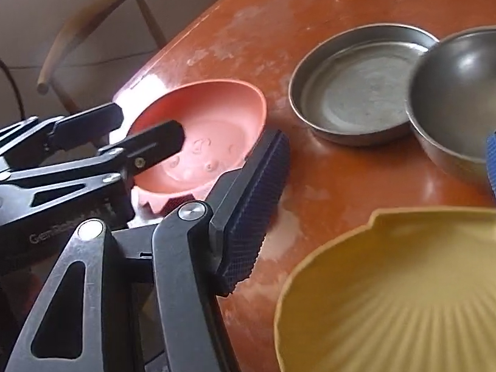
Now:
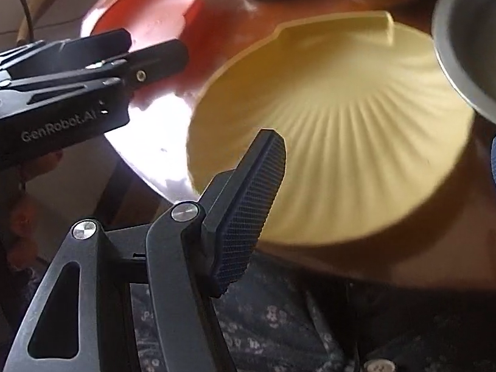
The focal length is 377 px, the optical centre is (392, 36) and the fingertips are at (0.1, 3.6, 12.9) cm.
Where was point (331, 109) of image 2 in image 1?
[434, 306]
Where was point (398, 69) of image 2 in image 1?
out of view
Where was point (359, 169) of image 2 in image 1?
out of view
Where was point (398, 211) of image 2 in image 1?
out of view
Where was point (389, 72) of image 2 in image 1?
out of view
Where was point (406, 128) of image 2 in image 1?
out of view
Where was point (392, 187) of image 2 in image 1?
out of view
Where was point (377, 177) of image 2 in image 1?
out of view
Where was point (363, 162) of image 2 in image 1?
[471, 367]
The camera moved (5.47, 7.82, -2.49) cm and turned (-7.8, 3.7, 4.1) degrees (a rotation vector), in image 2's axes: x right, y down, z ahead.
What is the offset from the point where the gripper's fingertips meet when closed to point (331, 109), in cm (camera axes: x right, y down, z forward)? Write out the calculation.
Same point in image 1: (434, 306)
Lens distortion: too large to triangulate
Depth by eye ≈ 20.4 cm
Right of the camera = (x - centre x) * depth / focal length = (331 - 392) * 20.4 / 377 = -3.3 cm
Down from the camera = (y - centre y) * depth / focal length = (109 - 36) * 20.4 / 377 = 4.0 cm
Offset = (right, down, depth) - fingertips = (-3.3, 4.0, 20.4) - (0.1, 3.6, 12.9) = (-3.4, 0.4, 7.5) cm
Between the fingers? no
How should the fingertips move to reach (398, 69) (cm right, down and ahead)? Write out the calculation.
Same point in image 1: out of view, so can't triangulate
Depth by eye ≈ 21.2 cm
Right of the camera = (x - centre x) * depth / focal length = (398 - 392) * 21.2 / 377 = 0.3 cm
Down from the camera = (y - centre y) * depth / focal length = (69 - 36) * 21.2 / 377 = 1.9 cm
Offset = (right, down, depth) - fingertips = (0.3, 1.9, 21.2) - (0.1, 3.6, 12.9) = (0.2, -1.7, 8.3) cm
Between the fingers? no
